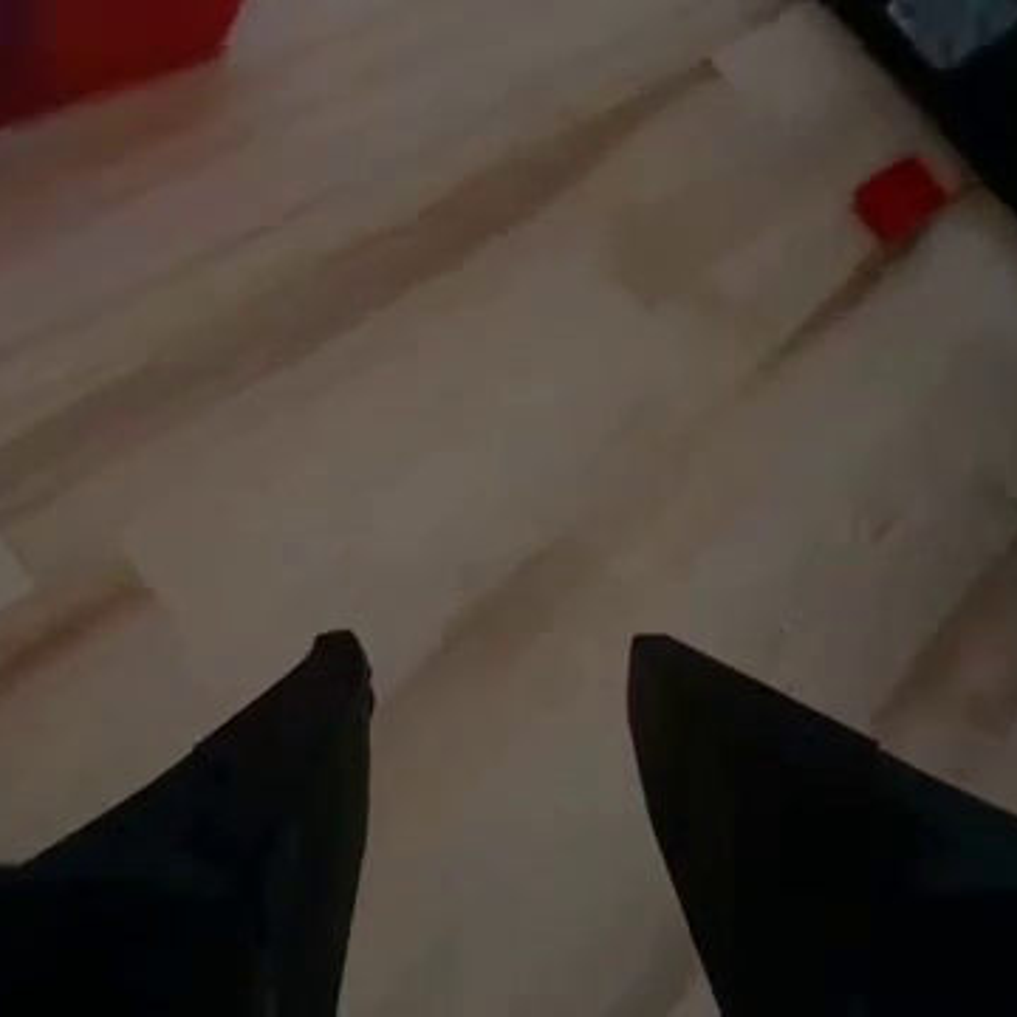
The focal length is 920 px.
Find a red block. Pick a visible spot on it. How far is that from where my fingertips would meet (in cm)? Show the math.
Where the fingertips would meet: pixel (509, 676), depth ≈ 11.0 cm
Red block: pixel (905, 196), depth ≈ 46.0 cm
Ahead = object depth - fingertip depth = 46.0 - 11.0 = 35.0 cm
Right of the fingertips ≈ 23.4 cm
Down from the fingertips ≈ -18.2 cm
Total distance = √(ahead² + right² + down²) = √(35.0² + 23.4² + (-18.2)²) = 45.9 cm
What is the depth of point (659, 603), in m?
0.35
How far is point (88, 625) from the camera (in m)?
0.28
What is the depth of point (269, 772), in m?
0.07
